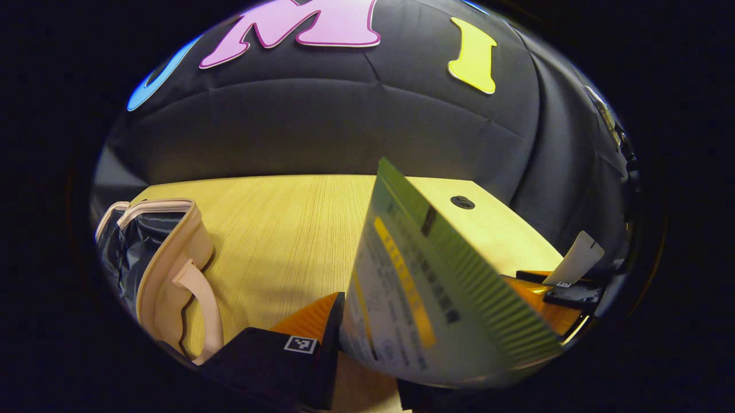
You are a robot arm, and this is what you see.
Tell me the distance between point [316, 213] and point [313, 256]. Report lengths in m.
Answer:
0.098
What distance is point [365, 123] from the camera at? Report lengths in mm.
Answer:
317
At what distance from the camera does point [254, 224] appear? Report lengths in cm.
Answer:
24.8
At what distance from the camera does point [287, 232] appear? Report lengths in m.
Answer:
0.244
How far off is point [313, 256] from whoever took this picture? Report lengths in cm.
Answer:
21.2
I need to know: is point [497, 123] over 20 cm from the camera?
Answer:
Yes.
